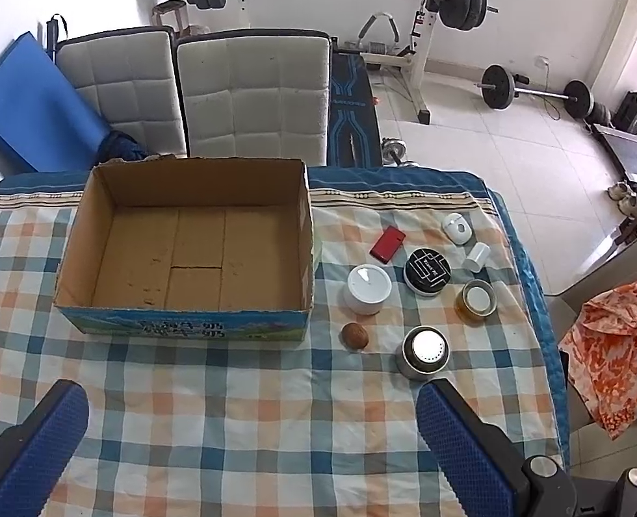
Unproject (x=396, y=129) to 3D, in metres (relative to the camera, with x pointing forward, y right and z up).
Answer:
(2.027, 0.432, 0.679)

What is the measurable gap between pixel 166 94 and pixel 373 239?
0.753 m

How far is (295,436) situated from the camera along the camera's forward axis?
0.482 meters

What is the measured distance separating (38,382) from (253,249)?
401 millimetres

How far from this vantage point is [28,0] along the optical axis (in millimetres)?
707

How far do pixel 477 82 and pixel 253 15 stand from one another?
5.126ft

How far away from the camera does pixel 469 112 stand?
2221mm

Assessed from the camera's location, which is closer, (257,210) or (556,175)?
(257,210)

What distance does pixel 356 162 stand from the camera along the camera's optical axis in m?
1.679

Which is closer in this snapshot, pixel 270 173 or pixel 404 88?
pixel 270 173

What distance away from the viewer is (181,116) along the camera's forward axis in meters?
1.063

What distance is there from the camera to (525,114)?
233.4cm

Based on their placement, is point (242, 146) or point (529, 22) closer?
point (242, 146)

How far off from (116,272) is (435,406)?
0.584 m

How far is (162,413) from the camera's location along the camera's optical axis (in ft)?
1.553

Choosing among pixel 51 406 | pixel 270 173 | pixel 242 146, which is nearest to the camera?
pixel 51 406

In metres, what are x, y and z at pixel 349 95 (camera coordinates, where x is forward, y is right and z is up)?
(1.840, 0.171, 0.794)

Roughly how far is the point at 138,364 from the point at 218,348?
117mm

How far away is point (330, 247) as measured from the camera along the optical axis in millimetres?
652

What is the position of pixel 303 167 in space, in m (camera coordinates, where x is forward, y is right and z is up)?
(0.605, -0.021, 0.140)

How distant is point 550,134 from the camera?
7.412 ft

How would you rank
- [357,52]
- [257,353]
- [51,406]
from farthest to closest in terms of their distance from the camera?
[357,52] > [257,353] > [51,406]

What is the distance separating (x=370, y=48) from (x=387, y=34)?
15.1 centimetres
